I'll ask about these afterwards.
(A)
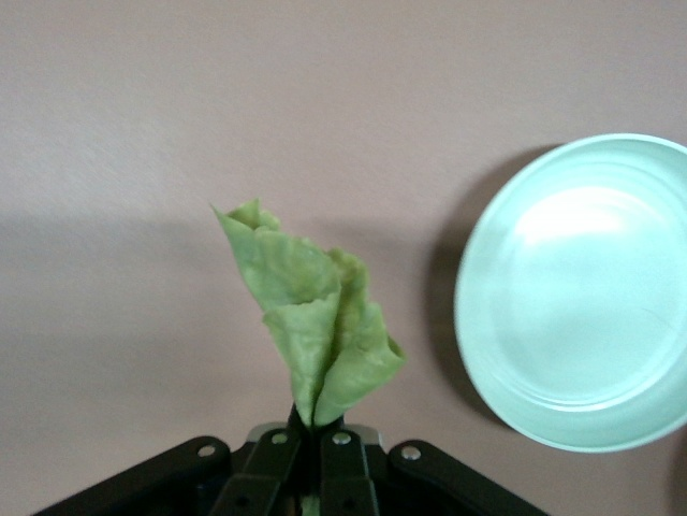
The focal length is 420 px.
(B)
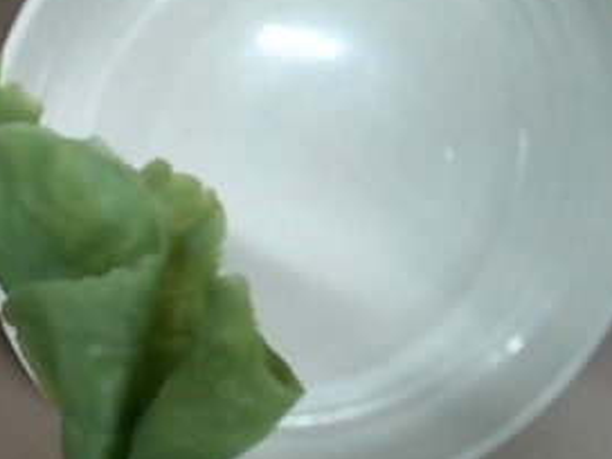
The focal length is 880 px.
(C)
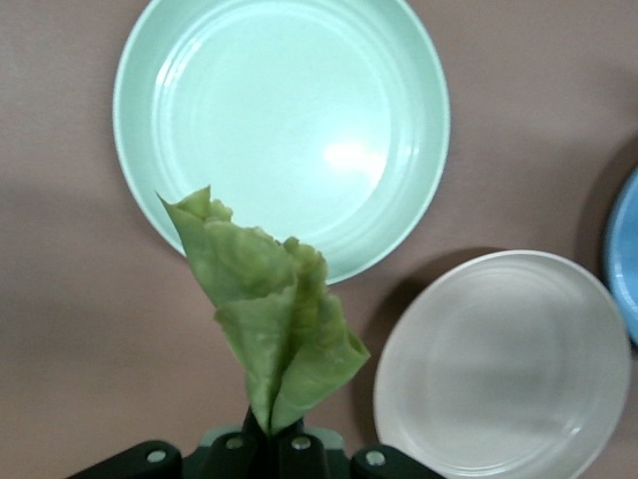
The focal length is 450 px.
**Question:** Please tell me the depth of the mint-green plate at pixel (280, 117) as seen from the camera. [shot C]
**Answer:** It's 281 millimetres away.

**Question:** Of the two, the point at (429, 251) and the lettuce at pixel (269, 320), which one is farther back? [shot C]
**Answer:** I think the point at (429, 251).

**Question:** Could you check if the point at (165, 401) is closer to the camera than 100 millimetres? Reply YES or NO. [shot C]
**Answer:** NO

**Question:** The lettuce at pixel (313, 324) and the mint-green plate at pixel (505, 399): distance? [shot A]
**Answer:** 190 millimetres

